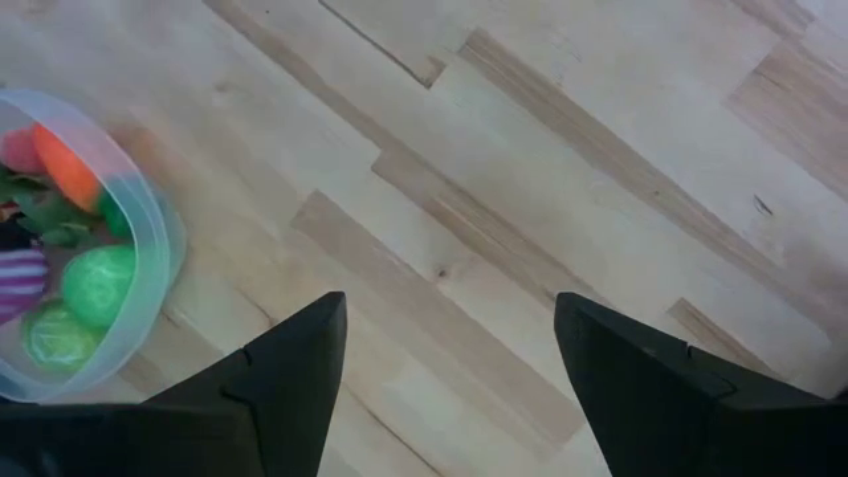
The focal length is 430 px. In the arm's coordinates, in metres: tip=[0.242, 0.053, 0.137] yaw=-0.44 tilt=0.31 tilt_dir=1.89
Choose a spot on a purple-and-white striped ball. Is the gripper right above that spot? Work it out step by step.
Purple-and-white striped ball: pixel (21, 263)
Spot straight below the gripper: (496, 234)
Offset right in the image ≈ -0.268 m
Offset up in the image ≈ -0.017 m
Image right, in the arm's axes = (cos(yaw), sin(yaw)) = (cos(-0.44), sin(-0.44)) = (0.905, -0.426)
Image up, in the arm's axes = (-sin(yaw), cos(yaw)) = (0.426, 0.905)
Move = offset right * image right + offset up * image up = -0.268 * (0.905, -0.426) + (-0.017) * (0.426, 0.905) = (-0.250, 0.099) m
Goal = tip + move = (0.242, 0.053) + (-0.250, 0.099) = (-0.008, 0.152) m
Distance to move = sqrt((-0.250)^2 + 0.099^2) = 0.269 m
Lined up (within 0.02 m)? 0.269 >= 0.02, so no
